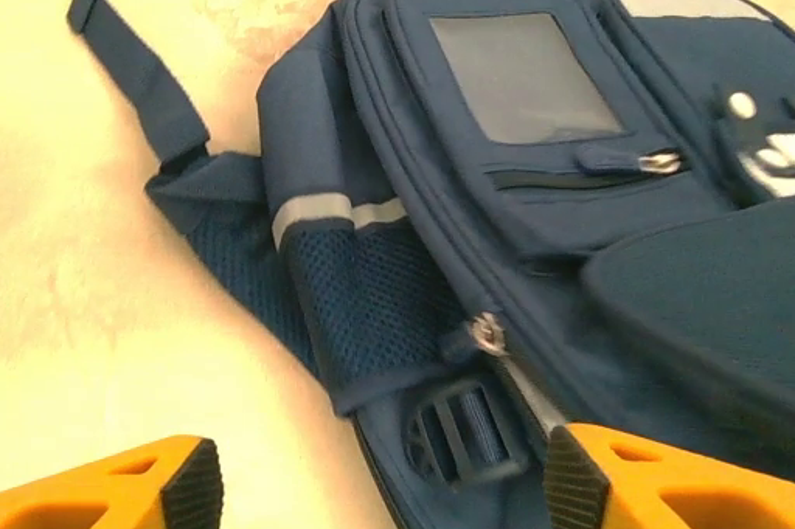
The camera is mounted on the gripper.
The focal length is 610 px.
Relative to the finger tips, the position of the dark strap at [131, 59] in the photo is higher.
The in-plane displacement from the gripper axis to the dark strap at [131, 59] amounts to 4 inches left and 1 inch up.
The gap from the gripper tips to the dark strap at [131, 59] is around 10 inches.
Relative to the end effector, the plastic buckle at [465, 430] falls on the right.
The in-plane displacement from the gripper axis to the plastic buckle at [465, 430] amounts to 1 inch to the right and 3 inches down.
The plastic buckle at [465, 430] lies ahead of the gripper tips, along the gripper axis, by 3 inches.
